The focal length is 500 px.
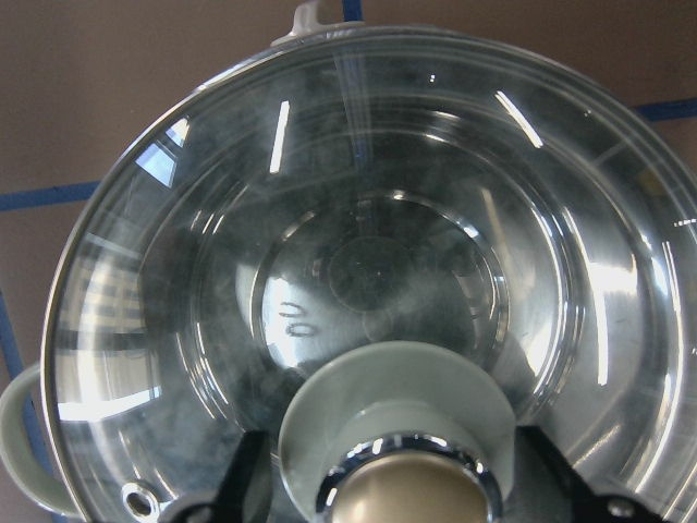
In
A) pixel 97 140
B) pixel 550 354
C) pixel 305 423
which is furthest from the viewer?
pixel 97 140

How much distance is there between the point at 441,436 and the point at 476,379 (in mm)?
26

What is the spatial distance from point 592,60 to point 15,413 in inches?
12.70

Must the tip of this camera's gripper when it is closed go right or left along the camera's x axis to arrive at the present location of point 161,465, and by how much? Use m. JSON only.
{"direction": "left", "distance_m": 0.088}

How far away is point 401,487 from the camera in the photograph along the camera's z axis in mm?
115

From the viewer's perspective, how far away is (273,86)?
161mm

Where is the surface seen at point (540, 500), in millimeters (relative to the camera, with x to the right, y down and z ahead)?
(48, 63, 130)

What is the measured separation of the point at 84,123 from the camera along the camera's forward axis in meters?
0.285

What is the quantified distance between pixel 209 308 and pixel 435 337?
4.69 inches

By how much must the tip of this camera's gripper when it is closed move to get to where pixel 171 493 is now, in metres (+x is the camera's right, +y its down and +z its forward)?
(-0.083, 0.032, 0.037)

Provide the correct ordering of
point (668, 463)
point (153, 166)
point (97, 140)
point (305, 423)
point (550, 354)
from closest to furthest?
point (305, 423) < point (153, 166) < point (668, 463) < point (550, 354) < point (97, 140)

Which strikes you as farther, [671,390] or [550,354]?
[550,354]

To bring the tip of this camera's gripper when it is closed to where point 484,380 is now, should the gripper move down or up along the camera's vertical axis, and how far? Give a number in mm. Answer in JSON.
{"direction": "up", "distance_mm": 26}

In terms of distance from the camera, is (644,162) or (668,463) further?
(668,463)

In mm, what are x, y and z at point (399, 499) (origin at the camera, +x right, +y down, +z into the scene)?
(10, 55, 114)

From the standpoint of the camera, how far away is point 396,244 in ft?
0.871

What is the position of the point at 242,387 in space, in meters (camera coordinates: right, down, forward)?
(-0.058, 0.067, 0.261)

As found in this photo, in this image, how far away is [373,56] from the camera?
157 mm

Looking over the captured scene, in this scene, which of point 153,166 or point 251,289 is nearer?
point 153,166

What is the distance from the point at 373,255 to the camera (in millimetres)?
267

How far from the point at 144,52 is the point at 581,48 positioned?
9.44 inches

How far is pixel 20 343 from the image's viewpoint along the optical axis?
31.4 centimetres

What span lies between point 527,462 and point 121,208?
147 mm

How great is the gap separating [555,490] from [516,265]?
0.500 ft

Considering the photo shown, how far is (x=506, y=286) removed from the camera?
0.264 meters

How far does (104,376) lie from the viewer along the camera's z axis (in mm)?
185

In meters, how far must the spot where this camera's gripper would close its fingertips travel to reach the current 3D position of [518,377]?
0.131
